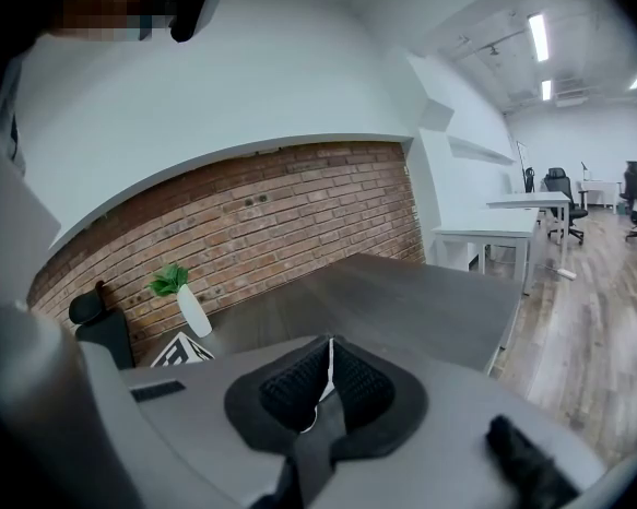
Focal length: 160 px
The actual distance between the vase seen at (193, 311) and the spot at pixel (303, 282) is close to 489 millimetres.
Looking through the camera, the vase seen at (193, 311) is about 525 millimetres away.
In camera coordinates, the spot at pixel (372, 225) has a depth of 1028 millimetres.
